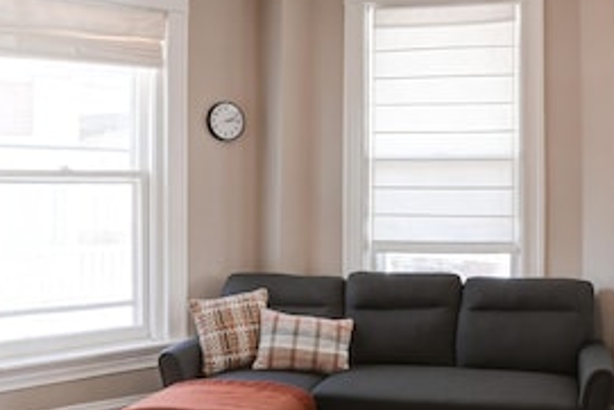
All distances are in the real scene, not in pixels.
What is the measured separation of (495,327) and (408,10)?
5.99 ft

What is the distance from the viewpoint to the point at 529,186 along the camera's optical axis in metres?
3.87

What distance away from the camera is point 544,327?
3.56 m

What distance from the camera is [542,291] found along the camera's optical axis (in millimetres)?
3632

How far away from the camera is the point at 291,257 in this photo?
4348 millimetres

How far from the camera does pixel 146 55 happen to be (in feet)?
13.5

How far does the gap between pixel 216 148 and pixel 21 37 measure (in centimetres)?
113

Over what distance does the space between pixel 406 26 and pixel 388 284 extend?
4.77 feet

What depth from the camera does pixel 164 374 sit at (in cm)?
360

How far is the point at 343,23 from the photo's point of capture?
4.29m

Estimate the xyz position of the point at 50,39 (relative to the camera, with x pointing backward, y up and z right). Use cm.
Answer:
(-384, 81, -123)

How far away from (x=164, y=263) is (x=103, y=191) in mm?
498

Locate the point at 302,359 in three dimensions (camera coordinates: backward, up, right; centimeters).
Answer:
(-372, -76, -1)

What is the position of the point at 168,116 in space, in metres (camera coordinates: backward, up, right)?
(-4.17, 0.48, -0.73)

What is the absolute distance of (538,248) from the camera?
3.85 m

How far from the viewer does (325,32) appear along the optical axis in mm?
4351

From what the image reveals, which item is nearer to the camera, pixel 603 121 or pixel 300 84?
pixel 603 121

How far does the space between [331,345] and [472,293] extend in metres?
0.77

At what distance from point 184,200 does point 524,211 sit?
1859mm

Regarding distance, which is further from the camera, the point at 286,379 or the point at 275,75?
the point at 275,75
